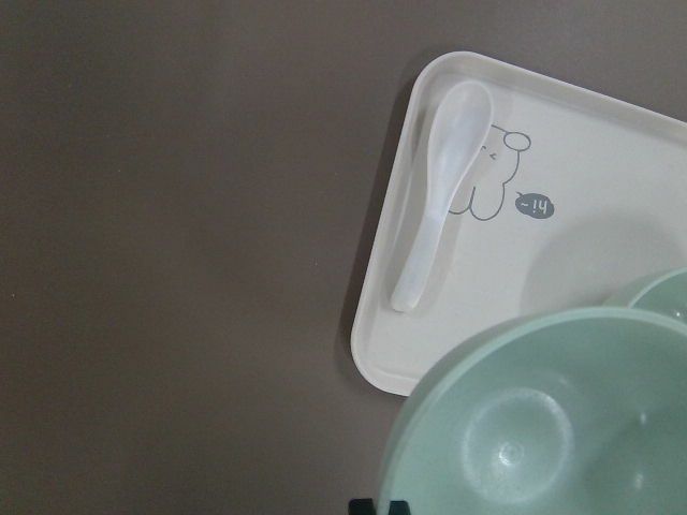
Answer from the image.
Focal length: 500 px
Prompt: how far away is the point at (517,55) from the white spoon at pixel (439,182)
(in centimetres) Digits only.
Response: 10.4

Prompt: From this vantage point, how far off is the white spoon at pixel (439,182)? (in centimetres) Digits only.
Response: 31.3

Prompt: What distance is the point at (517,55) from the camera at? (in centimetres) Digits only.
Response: 32.9

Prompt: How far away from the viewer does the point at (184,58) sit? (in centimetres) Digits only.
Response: 29.9

